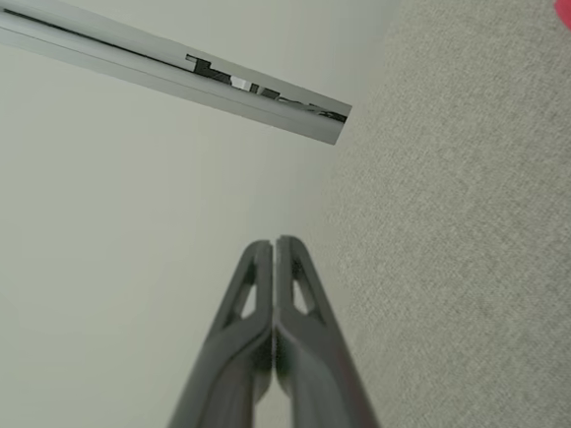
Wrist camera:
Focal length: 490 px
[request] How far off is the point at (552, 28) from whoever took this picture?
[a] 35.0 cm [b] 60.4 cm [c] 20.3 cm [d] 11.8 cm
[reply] c
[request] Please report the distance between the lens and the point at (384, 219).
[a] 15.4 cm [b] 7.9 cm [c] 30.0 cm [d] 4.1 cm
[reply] c
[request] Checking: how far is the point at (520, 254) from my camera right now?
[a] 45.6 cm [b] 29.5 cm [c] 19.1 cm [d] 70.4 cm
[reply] c
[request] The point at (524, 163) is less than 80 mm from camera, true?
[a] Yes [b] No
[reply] b
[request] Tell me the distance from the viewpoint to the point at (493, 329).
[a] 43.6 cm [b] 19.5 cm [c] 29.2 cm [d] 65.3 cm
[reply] b
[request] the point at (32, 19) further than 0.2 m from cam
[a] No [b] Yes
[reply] b
